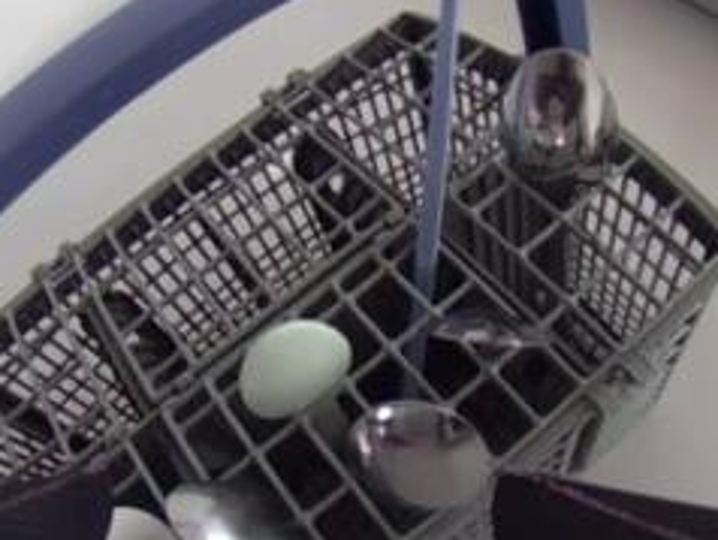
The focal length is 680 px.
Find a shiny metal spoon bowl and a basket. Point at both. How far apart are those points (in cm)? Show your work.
Shiny metal spoon bowl: pixel (423, 457), depth: about 13.8 cm
Basket: pixel (248, 200), depth: about 21.7 cm
Difference in the image plane: about 7.9 cm
Depth difference = 21.7 - 13.8 = 7.9 cm
Total distance = sqrt(difference in the image plane^2 + depth difference^2) = sqrt(7.9^2 + 7.9^2) = 11.2 cm
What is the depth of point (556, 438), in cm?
15.1
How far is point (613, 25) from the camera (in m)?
0.359
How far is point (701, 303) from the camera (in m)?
0.158
